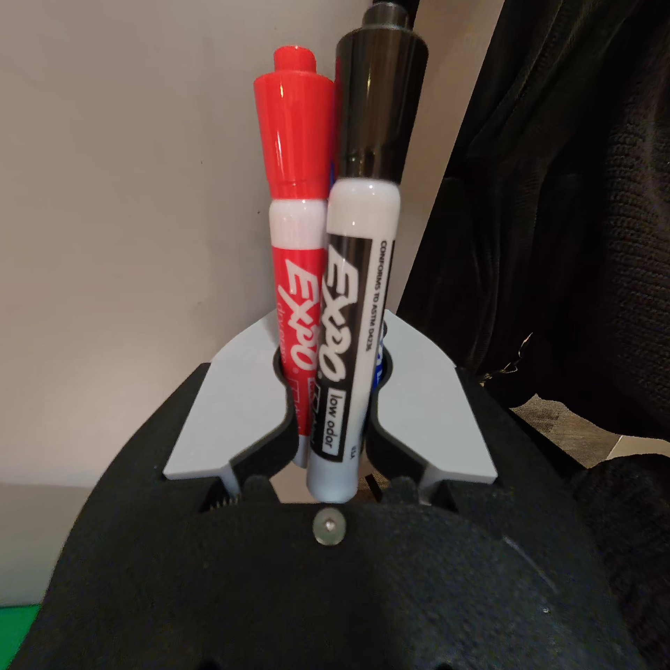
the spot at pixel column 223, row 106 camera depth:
11.3 cm
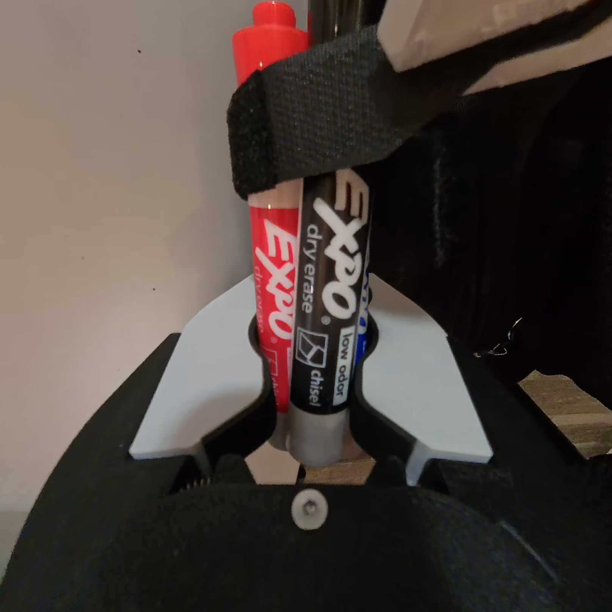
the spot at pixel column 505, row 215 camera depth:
20.9 cm
